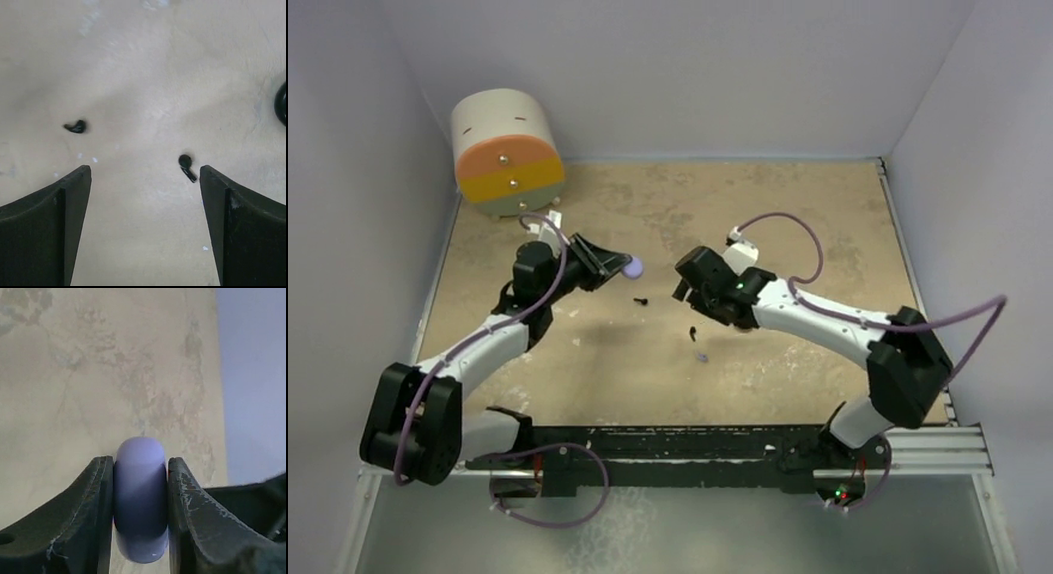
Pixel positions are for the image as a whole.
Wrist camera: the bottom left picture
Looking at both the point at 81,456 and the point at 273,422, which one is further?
the point at 273,422

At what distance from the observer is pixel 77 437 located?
1.270ft

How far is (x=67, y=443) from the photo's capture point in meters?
0.374

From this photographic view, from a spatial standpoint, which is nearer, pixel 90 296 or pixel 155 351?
pixel 90 296

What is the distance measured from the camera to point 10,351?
0.313 m

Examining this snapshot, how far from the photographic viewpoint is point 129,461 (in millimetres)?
140

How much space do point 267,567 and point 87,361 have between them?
0.384 meters

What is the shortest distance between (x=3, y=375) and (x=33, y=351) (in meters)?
0.041

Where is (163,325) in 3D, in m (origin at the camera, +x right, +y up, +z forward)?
(0.029, 0.157, 0.559)

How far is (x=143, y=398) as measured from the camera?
50.3 centimetres

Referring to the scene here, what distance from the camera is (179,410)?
60.1cm

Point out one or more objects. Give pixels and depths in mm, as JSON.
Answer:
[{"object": "lavender case", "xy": [140, 516], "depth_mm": 135}]

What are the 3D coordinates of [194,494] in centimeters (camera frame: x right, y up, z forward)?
(1.4, -1.7, 10.4)

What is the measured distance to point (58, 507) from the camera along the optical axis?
3.78 inches

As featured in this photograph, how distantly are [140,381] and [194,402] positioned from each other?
7.23 inches

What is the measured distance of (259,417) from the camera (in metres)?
0.786

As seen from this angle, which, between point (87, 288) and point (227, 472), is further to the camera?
point (227, 472)
